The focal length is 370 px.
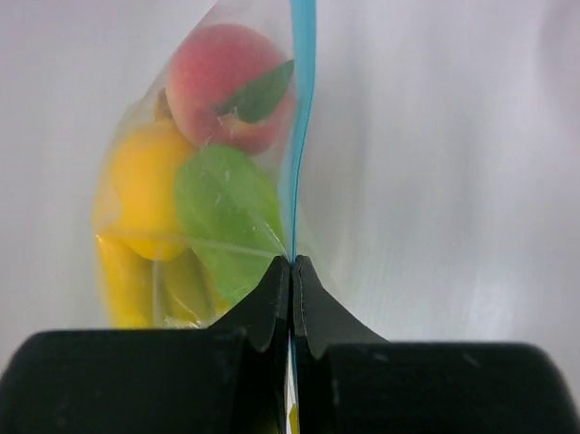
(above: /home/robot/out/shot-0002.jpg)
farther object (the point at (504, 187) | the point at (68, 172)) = The point at (68, 172).
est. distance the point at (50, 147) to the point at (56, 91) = 6.2 cm.
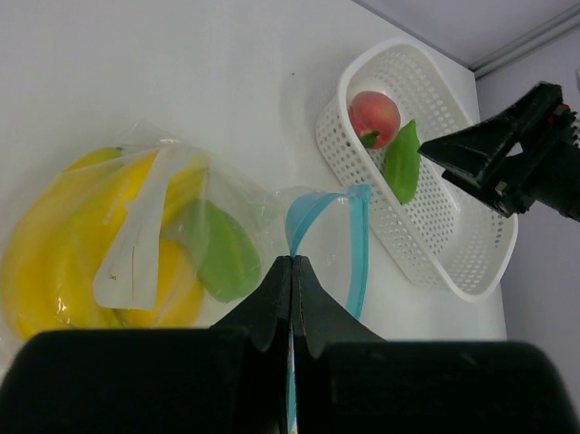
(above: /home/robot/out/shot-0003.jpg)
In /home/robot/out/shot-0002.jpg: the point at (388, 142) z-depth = 31.0 cm.
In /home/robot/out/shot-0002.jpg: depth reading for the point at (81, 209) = 38.0 cm.
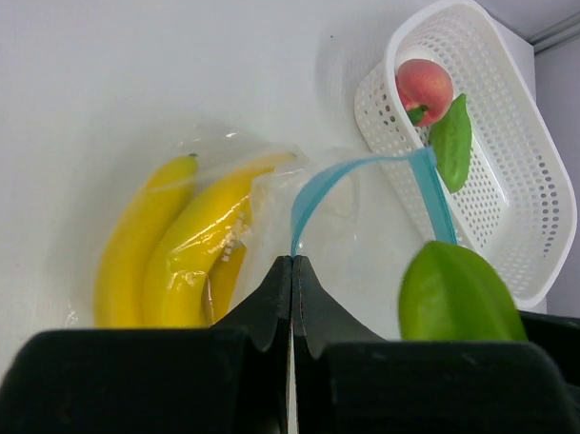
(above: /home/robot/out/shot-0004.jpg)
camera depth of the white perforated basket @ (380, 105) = 38.3 cm.
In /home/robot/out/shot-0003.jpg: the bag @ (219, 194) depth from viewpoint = 39.4 cm.
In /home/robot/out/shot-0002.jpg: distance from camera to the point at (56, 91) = 39.8 cm.
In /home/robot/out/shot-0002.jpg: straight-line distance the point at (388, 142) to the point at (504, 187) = 9.6 cm.
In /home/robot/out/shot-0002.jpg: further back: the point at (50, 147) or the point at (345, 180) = The point at (50, 147).
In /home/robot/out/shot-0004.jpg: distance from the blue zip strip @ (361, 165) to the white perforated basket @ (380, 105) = 7.3 cm.
